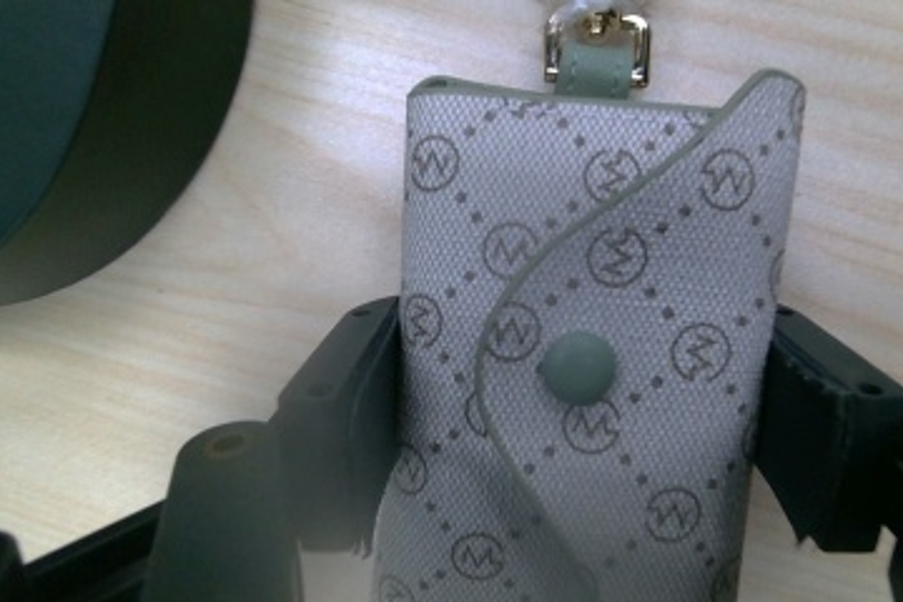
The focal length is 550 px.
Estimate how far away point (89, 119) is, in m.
0.08
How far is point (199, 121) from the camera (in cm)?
10.2
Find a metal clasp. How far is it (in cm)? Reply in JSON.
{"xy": [593, 41], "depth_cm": 7.8}
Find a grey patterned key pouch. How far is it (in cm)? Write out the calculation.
Pixel: (588, 312)
Endpoints: (403, 323), (765, 350)
Span in the image = sqrt((765 - 403)**2 + (350 - 323)**2) = 363 px
Real span ~ 4.8 cm
Distance = focal length * real span / span in the image = 550 * 4.8 / 363 = 7.3 cm
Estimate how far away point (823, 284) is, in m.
0.10
